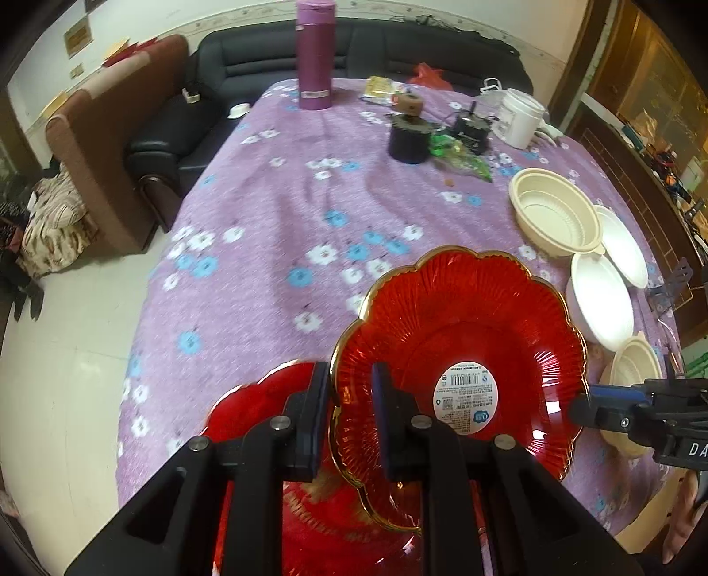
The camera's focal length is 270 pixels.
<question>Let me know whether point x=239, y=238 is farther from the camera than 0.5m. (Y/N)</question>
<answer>N.</answer>
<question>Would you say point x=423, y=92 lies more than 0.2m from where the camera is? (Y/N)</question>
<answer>Y.</answer>
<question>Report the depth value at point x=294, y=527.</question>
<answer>0.148m.</answer>
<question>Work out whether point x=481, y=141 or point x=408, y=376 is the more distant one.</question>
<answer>Point x=481, y=141.</answer>
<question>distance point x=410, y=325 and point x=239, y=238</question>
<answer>0.191m.</answer>
